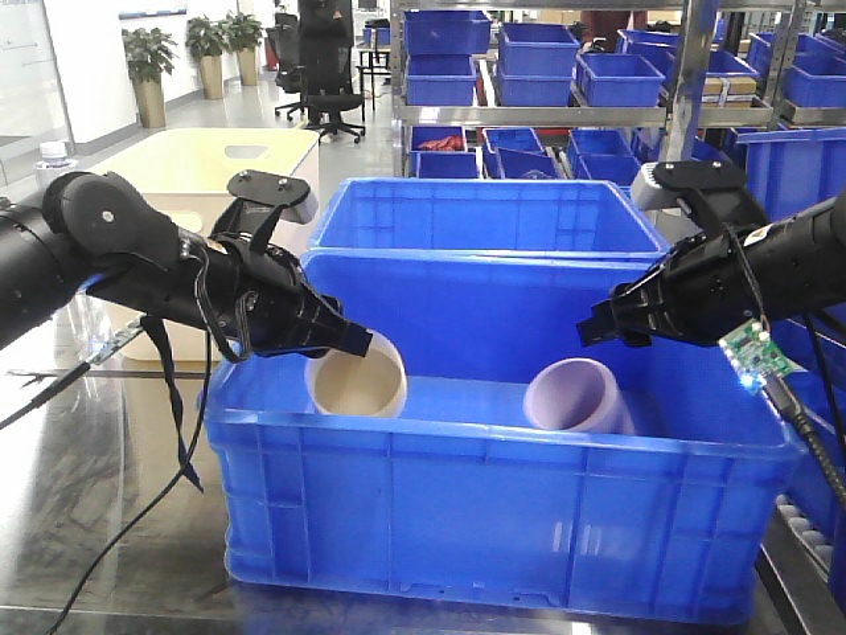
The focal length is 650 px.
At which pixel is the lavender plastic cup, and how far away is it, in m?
(562, 390), 0.606 m
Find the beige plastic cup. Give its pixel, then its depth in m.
(357, 385), 0.601 m
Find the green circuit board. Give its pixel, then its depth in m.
(750, 352), 0.366 m
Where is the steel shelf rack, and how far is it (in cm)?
(699, 25), 91.2 cm
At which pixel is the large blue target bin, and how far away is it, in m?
(454, 503), 0.484 m
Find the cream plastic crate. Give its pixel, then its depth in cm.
(187, 171), 108.3 cm
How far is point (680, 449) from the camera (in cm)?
43.3
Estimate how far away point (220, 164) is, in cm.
108.1
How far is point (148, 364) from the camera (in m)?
0.853
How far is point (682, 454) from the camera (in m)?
0.435
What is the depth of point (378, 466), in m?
0.476
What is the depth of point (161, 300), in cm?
37.8
